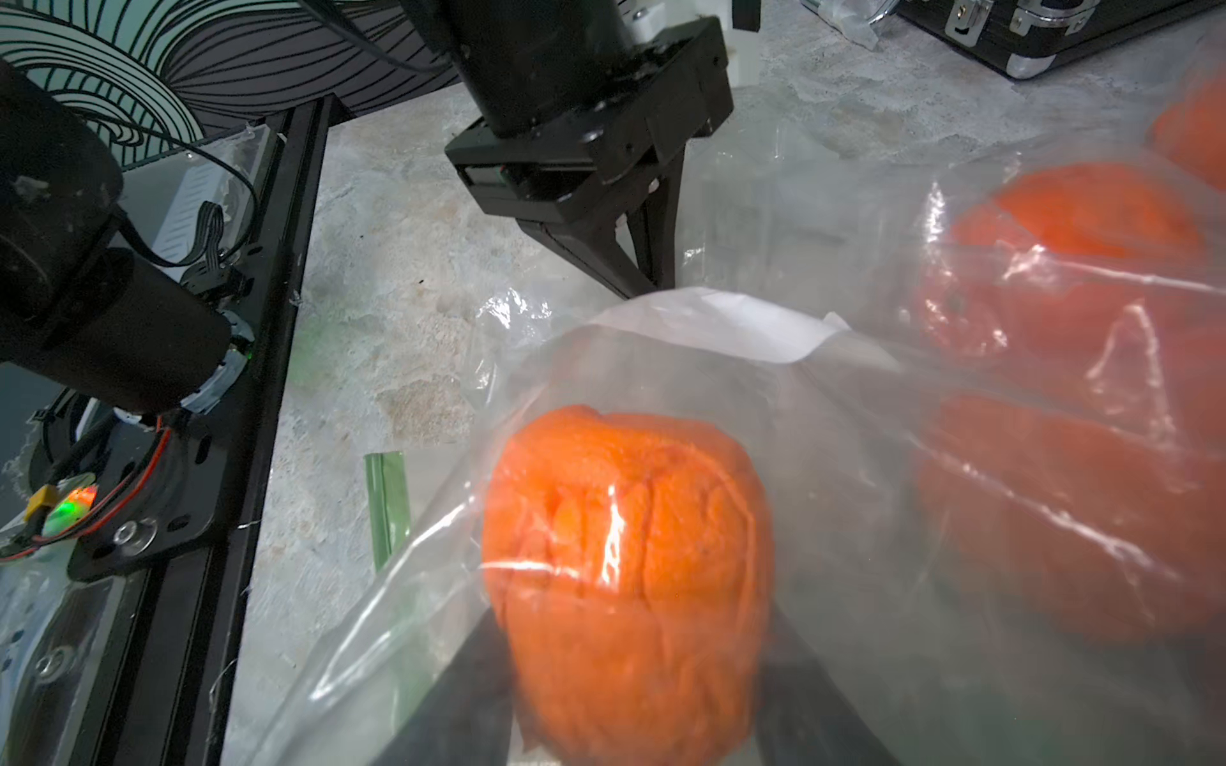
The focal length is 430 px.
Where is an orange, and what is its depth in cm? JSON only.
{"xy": [628, 549], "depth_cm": 7.2}
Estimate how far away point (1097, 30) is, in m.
0.26
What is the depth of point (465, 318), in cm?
24.7
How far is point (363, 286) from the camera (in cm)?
27.4
